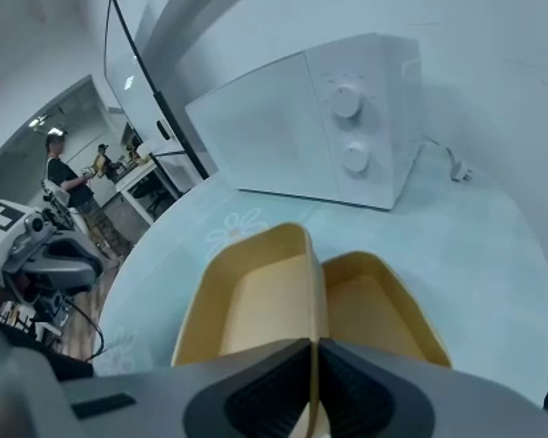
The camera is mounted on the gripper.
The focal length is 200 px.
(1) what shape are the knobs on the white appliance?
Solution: the knobs are round.
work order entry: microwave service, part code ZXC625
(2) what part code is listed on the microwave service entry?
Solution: the part code listed is ZXC625.
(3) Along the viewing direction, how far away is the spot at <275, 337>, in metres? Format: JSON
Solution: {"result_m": 0.147}
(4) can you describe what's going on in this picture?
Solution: a gripper is reaching over a pale blue table with yellow containers in front of it and a white microwave further back. off to the left there's some robotic-looking equipment, and people are standing in the room beyond.
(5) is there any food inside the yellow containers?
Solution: no, they look empty
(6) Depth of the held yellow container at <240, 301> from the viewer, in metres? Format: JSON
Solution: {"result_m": 0.184}
